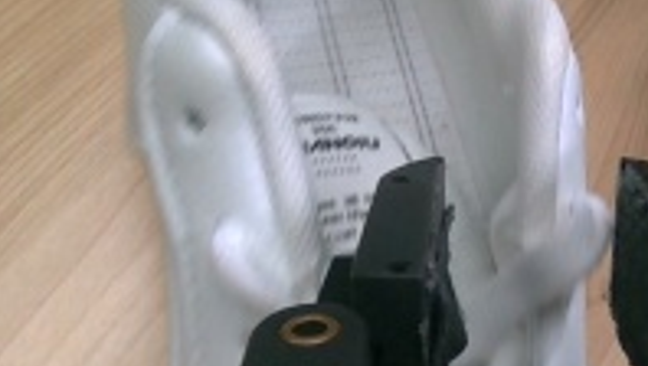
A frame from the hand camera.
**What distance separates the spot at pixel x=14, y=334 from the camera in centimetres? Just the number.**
17.9

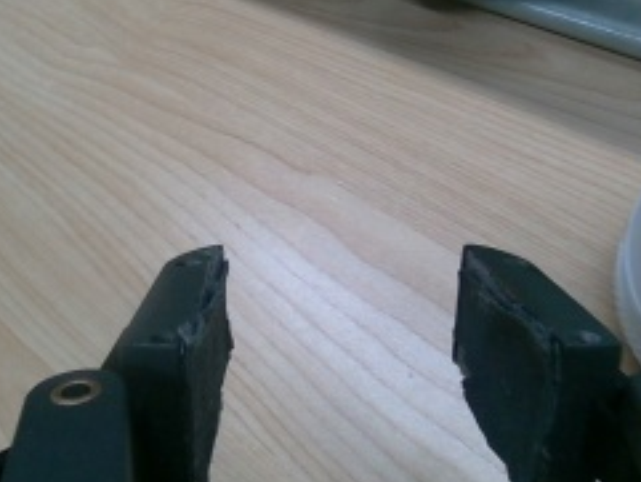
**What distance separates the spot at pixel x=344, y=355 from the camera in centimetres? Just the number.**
18.0

